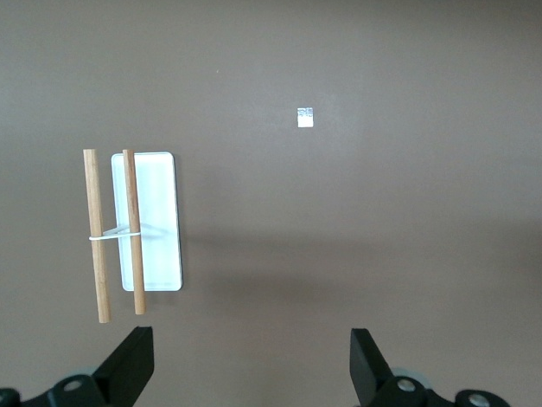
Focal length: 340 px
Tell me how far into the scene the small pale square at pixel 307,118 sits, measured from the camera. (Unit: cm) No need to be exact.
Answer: 54 cm
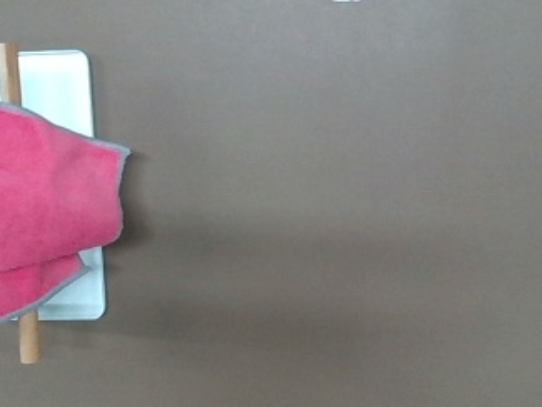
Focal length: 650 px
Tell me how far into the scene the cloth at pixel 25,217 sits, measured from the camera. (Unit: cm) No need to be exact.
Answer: 45 cm
